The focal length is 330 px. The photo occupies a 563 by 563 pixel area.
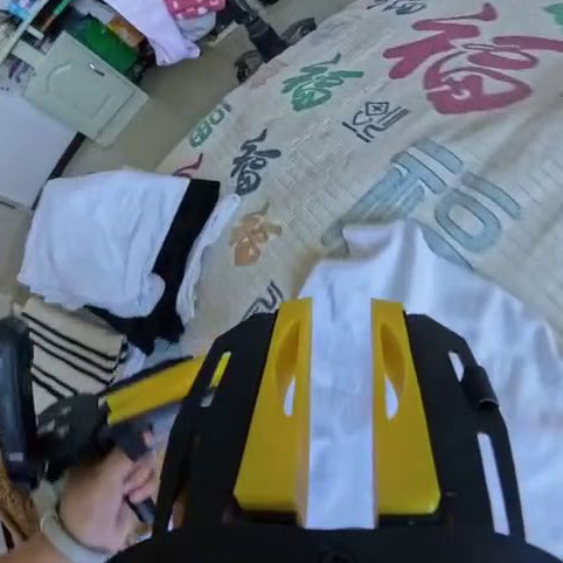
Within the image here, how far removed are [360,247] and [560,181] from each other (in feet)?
0.573

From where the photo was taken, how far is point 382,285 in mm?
249

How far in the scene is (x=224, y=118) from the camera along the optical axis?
428 millimetres

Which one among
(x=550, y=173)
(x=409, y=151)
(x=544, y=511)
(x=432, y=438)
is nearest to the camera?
(x=432, y=438)

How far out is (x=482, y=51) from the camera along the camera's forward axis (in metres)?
0.265

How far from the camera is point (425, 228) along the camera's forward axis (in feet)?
0.795

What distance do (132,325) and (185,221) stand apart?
125mm

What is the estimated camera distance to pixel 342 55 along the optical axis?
0.368m

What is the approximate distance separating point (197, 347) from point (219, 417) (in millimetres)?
273

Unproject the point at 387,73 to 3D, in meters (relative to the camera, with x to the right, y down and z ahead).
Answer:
(0.108, -0.238, 0.320)

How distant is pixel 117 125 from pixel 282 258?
179.6cm

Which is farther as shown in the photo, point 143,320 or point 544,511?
point 143,320

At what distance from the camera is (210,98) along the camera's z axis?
1.262 m

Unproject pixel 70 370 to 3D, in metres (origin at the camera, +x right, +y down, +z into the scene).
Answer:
(-0.272, 0.104, 0.370)

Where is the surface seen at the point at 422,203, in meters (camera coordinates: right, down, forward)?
(0.113, -0.066, 0.249)

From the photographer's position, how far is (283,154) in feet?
1.132

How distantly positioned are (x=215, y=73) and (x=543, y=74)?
4.703 ft

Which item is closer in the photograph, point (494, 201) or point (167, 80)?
point (494, 201)

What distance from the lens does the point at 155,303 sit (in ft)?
1.045

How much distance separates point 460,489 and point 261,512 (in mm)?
41

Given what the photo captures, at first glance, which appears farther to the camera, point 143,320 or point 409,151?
point 143,320

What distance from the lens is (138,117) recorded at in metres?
1.585

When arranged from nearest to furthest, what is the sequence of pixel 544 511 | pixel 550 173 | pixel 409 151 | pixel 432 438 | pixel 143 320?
pixel 432 438
pixel 544 511
pixel 550 173
pixel 409 151
pixel 143 320
